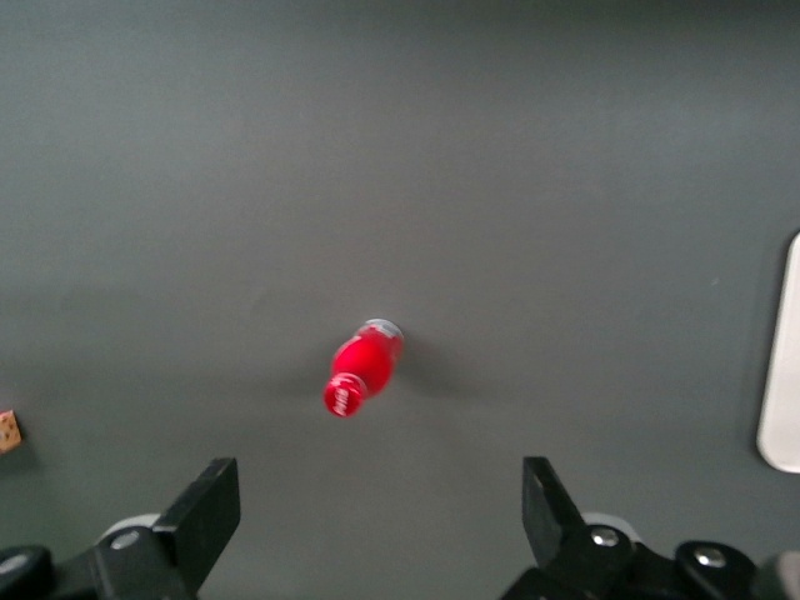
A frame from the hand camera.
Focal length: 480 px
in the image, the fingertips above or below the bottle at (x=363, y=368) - below
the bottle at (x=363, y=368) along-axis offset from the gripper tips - 9in
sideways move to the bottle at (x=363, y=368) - 1in left
